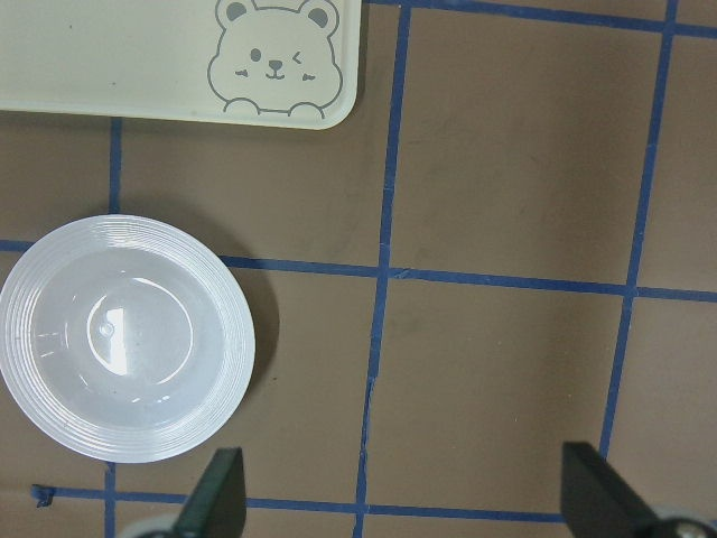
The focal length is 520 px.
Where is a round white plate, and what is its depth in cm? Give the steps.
Location: (128, 330)
Edge pixels: (127, 215), (127, 462)
Size in the image = 462 − 215 = 247 px
Physical size ≈ 22.6 cm
Depth = focal length × physical size / size in the image = 520 × 22.6 / 247 = 47.6 cm
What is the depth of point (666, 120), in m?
0.474
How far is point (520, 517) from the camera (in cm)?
52.9
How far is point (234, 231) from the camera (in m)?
0.473
